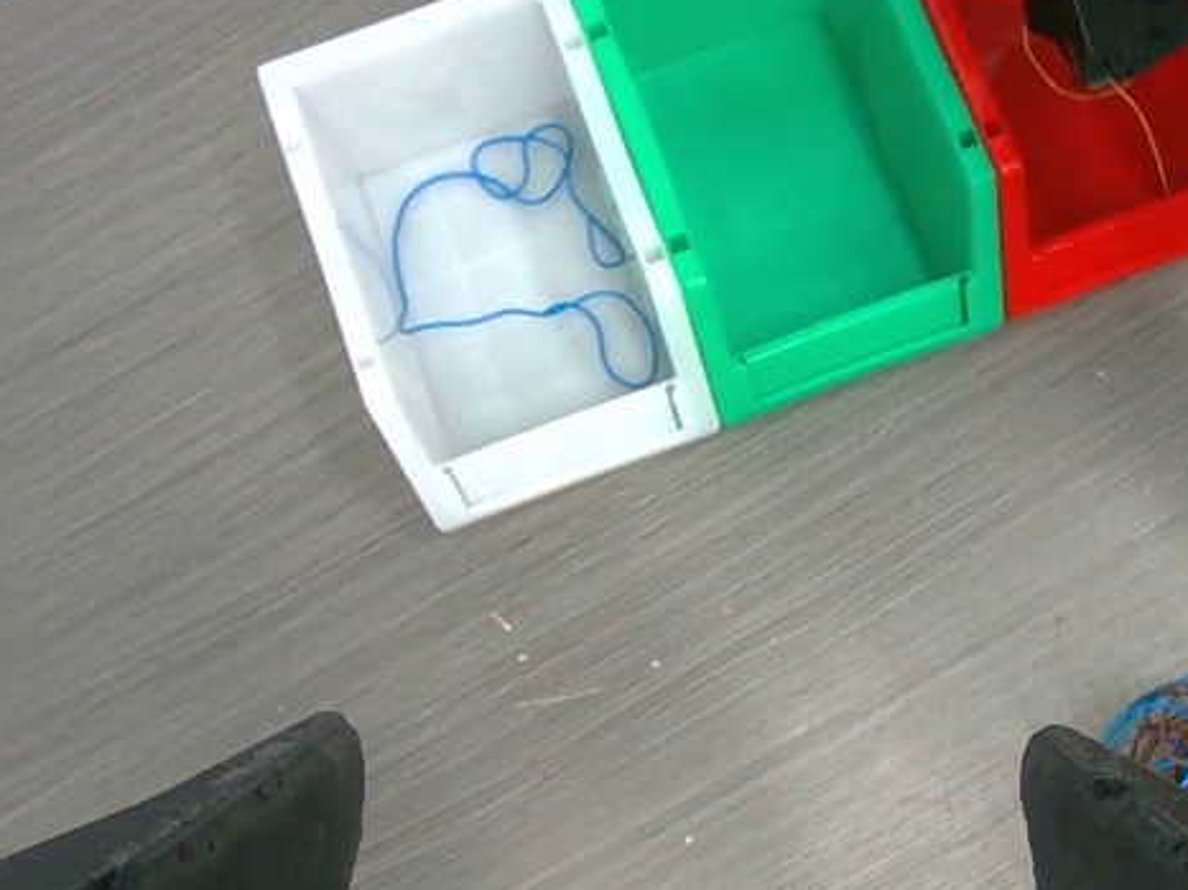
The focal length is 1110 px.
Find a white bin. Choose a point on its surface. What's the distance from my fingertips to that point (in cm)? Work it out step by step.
Where the fingertips would meet: at (687, 736), depth ≈ 14.9 cm
White bin: at (506, 416), depth ≈ 47.3 cm
Ahead = object depth - fingertip depth = 47.3 - 14.9 = 32.4 cm
Right of the fingertips ≈ -8.3 cm
Down from the fingertips ≈ -9.8 cm
Distance = √(ahead² + right² + down²) = √(32.4² + (-8.3)² + (-9.8)²) = 34.9 cm
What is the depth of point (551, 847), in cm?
45.5
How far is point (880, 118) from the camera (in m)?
0.461
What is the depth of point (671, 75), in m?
0.486
